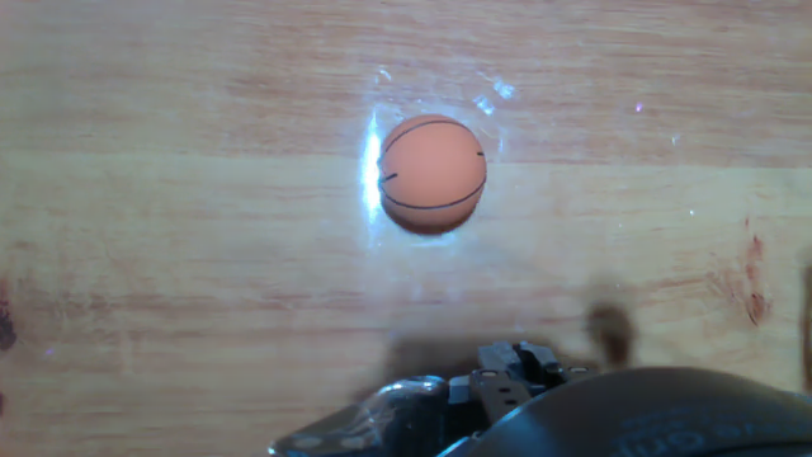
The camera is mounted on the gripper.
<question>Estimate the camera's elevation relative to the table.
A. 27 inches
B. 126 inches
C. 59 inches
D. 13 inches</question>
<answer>D</answer>
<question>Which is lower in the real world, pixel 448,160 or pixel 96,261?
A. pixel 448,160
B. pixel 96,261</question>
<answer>B</answer>
